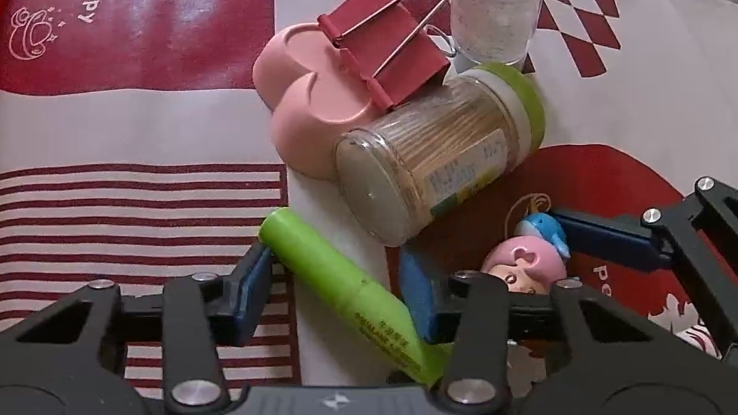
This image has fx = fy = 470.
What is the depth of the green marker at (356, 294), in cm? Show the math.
Real size ≈ 1.5 cm
Opposite edges: (339, 313), (371, 278)
Apparent size = √((371 − 339)² + (313 − 278)²) = 47 px
Distance from the camera = focal length × real size / apparent size = 470 × 1.5 / 47 = 15.0 cm
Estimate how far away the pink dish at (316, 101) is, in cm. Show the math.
Real size ≈ 4.0 cm
Opposite edges: (271, 133), (347, 72)
Apparent size = √((347 − 271)² + (133 − 72)²) = 97 px
Distance from the camera = focal length × real size / apparent size = 470 × 4.0 / 97 = 19.4 cm
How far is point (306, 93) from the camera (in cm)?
18.5
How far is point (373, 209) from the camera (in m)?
0.165
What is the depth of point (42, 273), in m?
0.151
